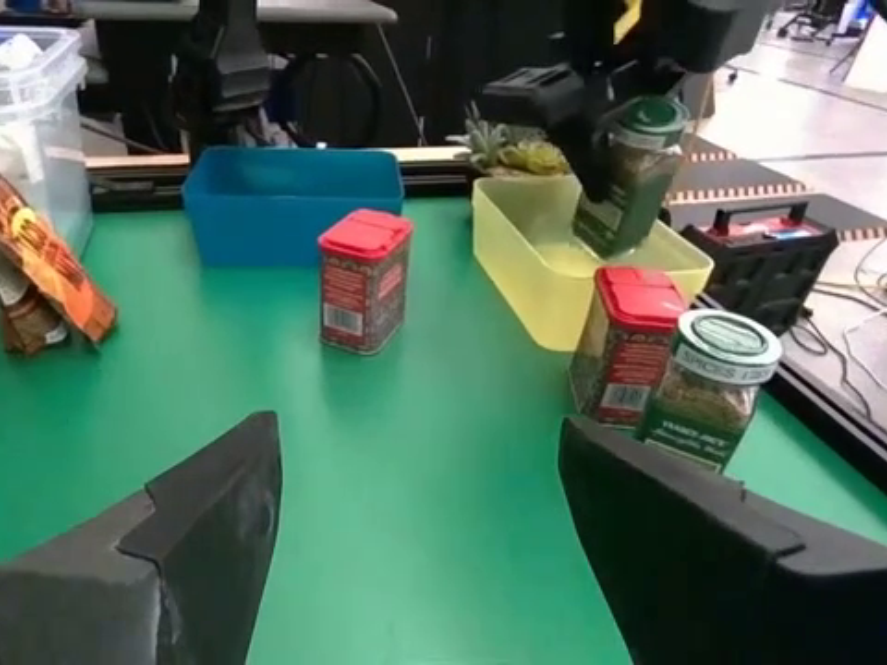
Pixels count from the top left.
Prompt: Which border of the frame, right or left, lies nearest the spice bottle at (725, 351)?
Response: right

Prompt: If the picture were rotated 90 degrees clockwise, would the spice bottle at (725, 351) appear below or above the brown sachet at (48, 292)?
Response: below

